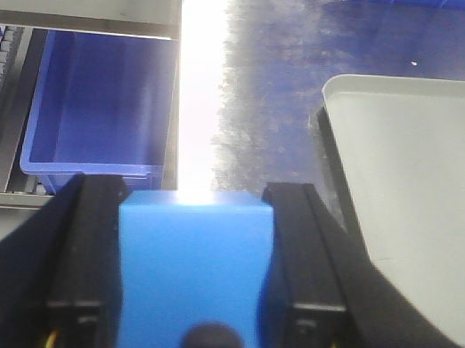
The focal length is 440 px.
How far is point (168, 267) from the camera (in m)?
0.088
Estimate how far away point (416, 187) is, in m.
0.369
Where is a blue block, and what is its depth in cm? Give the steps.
Position in the image: (196, 255)
Endpoints: (194, 325), (195, 198)
Apparent size = √((195 − 194)² + (325 − 198)²) = 127 px
True size ≈ 2.4 cm
Depth = focal length × true size / apparent size = 440 × 2.4 / 127 = 8.3 cm
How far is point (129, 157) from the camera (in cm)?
100.7
